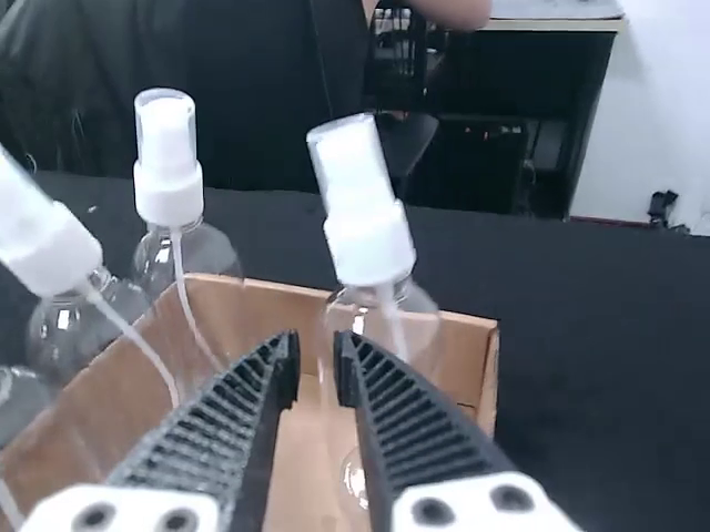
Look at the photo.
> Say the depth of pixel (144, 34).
About 20.6 inches
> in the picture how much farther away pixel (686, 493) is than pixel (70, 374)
About 1.3 inches
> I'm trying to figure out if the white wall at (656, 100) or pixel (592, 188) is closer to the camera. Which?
The white wall at (656, 100)
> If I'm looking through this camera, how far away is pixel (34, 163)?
About 23.5 inches
